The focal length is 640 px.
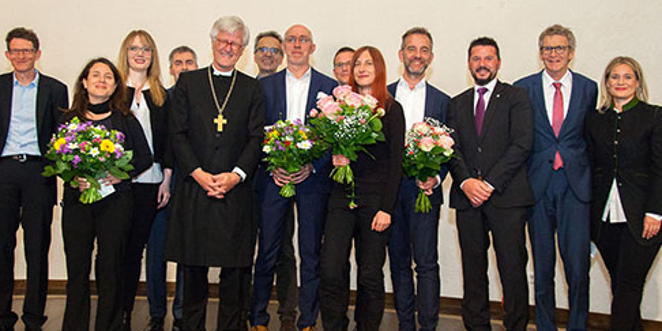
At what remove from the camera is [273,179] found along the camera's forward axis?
4.02 meters

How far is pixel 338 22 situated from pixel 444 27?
1016 millimetres

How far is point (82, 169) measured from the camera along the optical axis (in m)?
3.43

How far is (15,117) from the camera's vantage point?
13.3 ft

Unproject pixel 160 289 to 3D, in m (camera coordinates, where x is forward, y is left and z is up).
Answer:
(4.61, 1.25, -0.91)

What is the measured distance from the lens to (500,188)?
3737 millimetres

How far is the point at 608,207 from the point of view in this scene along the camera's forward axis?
12.9 feet

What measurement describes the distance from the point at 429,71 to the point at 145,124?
10.00 feet

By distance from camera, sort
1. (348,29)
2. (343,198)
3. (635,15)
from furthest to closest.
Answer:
(348,29)
(635,15)
(343,198)

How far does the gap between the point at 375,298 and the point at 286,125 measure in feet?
3.62

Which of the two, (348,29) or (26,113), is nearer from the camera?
(26,113)

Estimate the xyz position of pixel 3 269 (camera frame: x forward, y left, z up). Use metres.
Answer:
(4.02, 2.12, -0.67)

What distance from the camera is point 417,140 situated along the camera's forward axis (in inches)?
147

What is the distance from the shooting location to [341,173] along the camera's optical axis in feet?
11.8

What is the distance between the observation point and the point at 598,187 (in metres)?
4.00

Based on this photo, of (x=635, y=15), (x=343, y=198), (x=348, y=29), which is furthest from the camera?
(x=348, y=29)

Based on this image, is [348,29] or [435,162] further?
[348,29]

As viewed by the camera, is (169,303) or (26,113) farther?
(169,303)

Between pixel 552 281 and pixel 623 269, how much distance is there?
0.40 metres

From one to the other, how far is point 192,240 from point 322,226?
820 mm

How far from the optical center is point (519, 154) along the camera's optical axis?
149 inches

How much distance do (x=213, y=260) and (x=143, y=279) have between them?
303 centimetres

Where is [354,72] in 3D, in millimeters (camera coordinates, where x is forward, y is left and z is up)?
(3712, -135, 534)
